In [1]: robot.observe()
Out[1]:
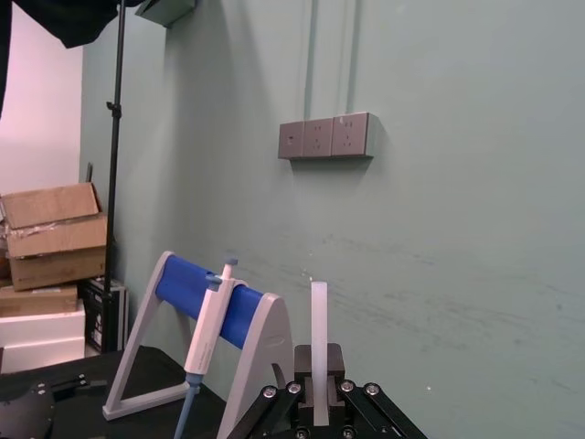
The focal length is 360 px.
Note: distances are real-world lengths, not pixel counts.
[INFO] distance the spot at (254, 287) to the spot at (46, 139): 1.96 m.
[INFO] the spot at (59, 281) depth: 1.64 m.
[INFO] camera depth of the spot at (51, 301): 1.54 m.
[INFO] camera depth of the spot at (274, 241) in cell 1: 0.96 m.
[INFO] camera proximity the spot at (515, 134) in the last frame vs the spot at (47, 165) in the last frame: The spot at (515, 134) in the last frame.
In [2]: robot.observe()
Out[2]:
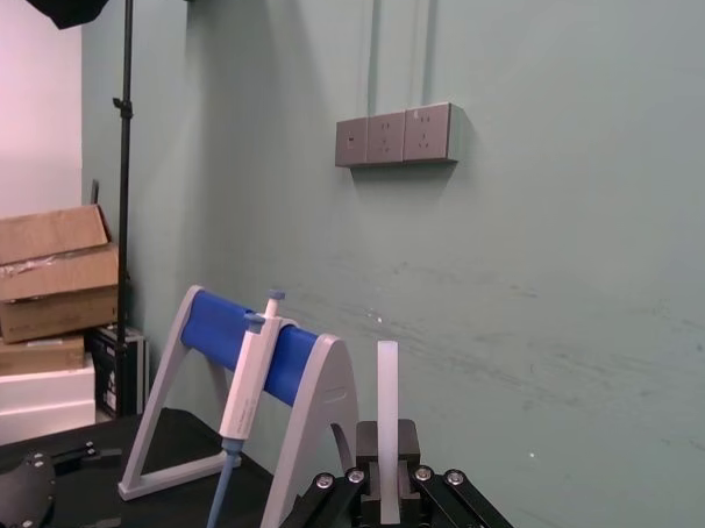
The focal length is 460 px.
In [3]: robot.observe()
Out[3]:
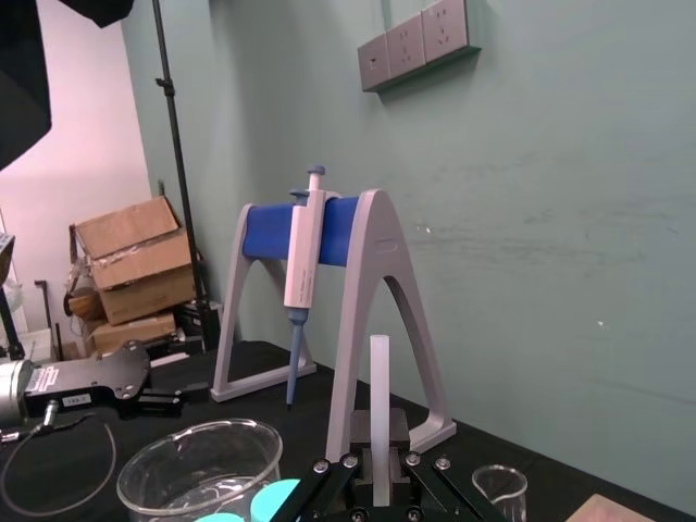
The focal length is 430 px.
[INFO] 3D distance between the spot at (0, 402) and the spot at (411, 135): 0.72 m.
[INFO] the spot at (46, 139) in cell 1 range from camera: 2.18 m.
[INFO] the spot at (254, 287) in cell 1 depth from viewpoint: 1.01 m.
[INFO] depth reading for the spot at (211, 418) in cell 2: 1.38 m.
